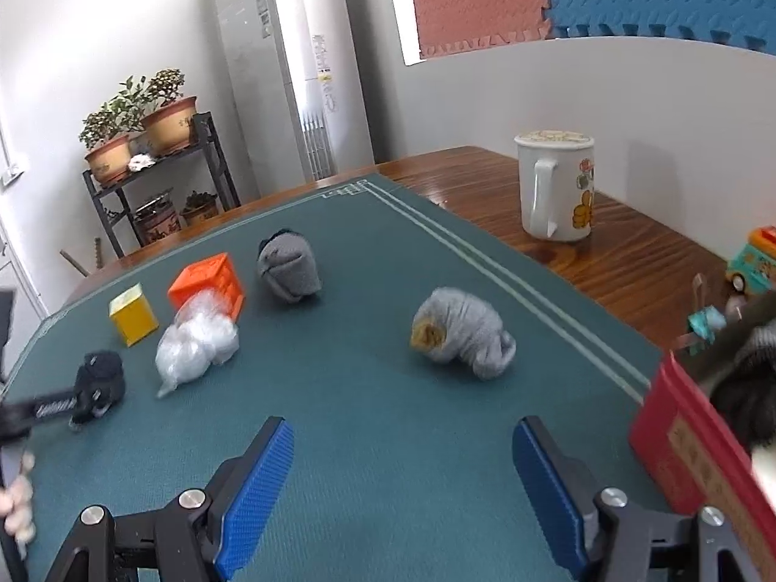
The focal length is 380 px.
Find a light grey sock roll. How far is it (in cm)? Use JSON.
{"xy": [465, 335], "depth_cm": 21.2}
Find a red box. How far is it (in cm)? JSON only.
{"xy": [710, 457], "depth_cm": 10.2}
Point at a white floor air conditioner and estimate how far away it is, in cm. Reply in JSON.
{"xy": [294, 47], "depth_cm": 97.6}
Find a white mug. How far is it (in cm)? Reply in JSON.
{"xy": [557, 188], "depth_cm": 31.3}
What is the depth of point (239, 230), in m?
0.562
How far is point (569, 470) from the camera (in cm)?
8.2
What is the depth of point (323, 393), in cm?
23.9
